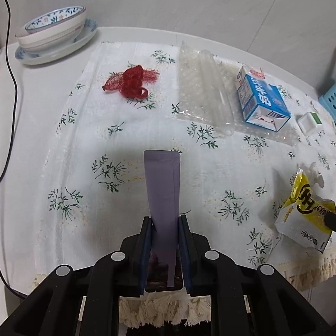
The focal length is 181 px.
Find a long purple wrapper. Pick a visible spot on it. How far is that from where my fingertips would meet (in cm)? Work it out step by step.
Where the fingertips would meet: pixel (163, 227), depth ≈ 13.1 cm
Long purple wrapper: pixel (162, 192), depth ≈ 12.5 cm
Forward = object depth − fingertip depth = 12.5 − 13.1 = -0.6 cm
Right of the fingertips ≈ 0.0 cm
Down from the fingertips ≈ -2.6 cm
Straight-line distance = √(forward² + right² + down²) = √((-0.6)² + 0.0² + (-2.6)²) = 2.7 cm
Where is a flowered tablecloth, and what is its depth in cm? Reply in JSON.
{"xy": [95, 139], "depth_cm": 20.6}
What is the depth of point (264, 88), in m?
0.223
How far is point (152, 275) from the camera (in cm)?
11.5
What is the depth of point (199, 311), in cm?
15.7
